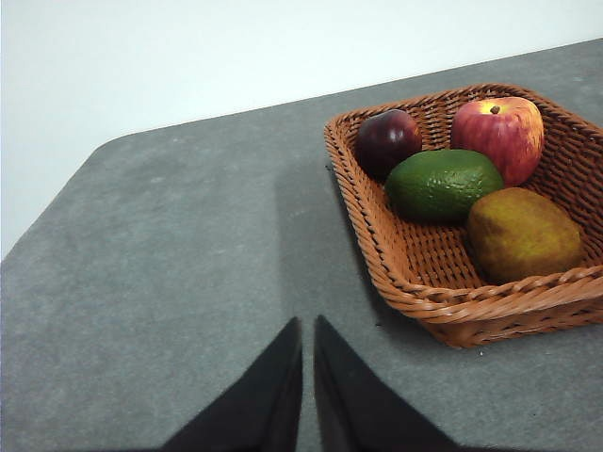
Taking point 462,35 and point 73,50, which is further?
point 462,35

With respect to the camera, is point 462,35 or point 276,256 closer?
point 276,256

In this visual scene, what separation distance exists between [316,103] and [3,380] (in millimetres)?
545

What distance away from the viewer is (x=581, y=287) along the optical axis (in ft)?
0.634

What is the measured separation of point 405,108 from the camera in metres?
0.436

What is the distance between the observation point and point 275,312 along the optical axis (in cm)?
30.2

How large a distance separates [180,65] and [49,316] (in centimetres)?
45.1

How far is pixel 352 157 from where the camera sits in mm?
394

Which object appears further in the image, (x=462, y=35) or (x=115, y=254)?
(x=462, y=35)

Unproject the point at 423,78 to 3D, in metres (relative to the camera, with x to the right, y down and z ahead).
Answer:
(0.185, -0.239, 0.693)

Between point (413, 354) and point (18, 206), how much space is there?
752mm

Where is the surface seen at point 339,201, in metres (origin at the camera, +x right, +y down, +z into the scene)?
(0.030, -0.025, 0.415)

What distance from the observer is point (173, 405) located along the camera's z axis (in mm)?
252

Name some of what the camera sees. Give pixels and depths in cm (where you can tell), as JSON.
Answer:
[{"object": "yellowish fruit", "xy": [523, 234], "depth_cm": 24.6}, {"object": "wicker basket", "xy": [429, 283]}, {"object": "dark plum", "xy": [386, 141], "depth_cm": 37.9}, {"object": "red apple", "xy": [499, 132], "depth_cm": 32.6}, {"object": "green fruit", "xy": [443, 184], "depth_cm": 30.7}]

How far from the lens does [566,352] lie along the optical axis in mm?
237

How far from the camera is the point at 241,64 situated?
66.9 centimetres

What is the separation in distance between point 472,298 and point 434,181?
130mm

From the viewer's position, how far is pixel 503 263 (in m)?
0.249
